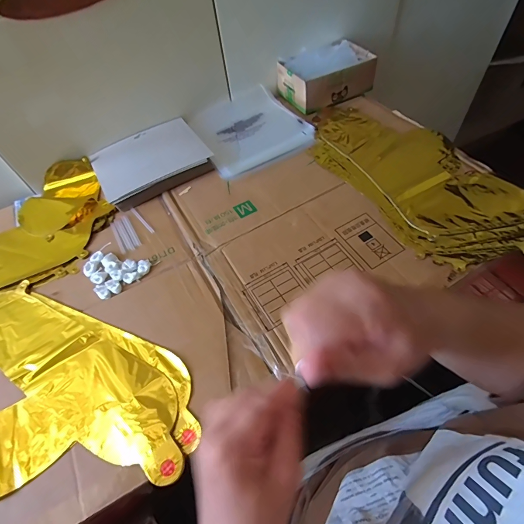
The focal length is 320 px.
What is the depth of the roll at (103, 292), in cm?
48.2
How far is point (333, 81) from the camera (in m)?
0.685
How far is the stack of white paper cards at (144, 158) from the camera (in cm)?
63.4
